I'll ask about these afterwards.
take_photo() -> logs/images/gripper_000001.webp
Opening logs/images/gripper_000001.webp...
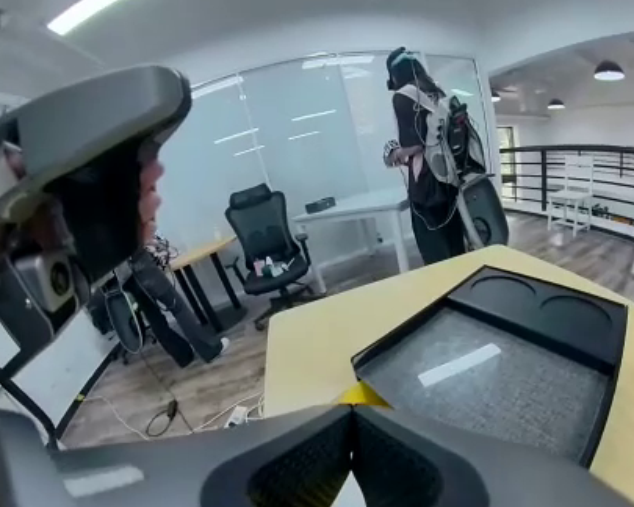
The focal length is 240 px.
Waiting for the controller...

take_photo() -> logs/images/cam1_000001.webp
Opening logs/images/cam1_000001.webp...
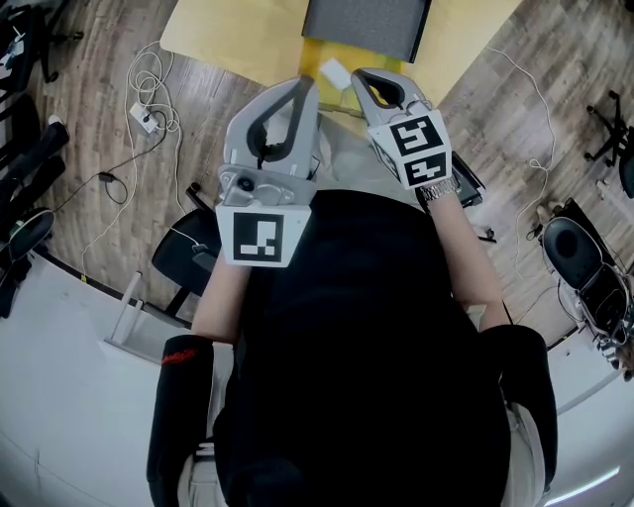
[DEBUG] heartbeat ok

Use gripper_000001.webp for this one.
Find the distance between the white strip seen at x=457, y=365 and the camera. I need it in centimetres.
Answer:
About 17 centimeters.
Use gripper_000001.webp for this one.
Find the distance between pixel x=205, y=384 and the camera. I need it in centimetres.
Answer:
Its depth is about 138 centimeters.
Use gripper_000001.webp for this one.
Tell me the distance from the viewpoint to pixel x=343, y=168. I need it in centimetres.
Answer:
I'd estimate 255 centimeters.
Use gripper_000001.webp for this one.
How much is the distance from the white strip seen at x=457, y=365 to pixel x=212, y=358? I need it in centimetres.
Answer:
approx 184 centimeters
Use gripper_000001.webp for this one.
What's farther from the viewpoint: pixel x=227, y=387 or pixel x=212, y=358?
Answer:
It would be pixel x=212, y=358.
